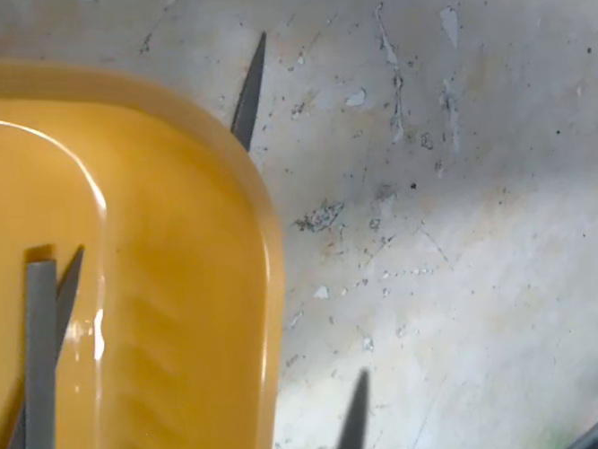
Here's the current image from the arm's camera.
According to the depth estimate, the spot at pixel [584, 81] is 355 mm from the camera.
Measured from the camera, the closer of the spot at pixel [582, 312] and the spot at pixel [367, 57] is the spot at pixel [367, 57].
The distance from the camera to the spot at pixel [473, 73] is 282 mm.
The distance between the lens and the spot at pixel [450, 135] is 283 mm.
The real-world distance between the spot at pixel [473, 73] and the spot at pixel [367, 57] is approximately 74 mm.
